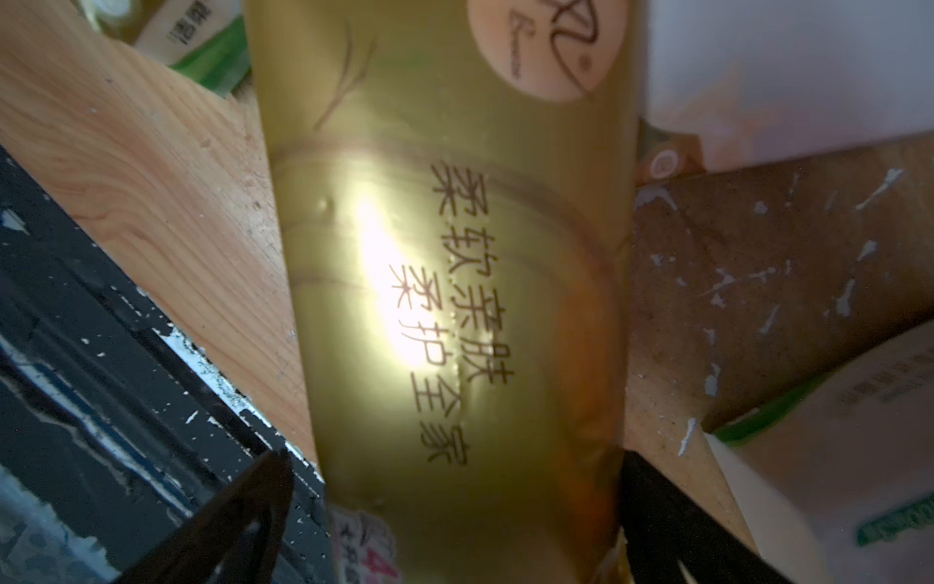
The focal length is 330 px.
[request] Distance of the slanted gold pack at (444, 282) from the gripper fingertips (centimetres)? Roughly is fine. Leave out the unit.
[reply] 6
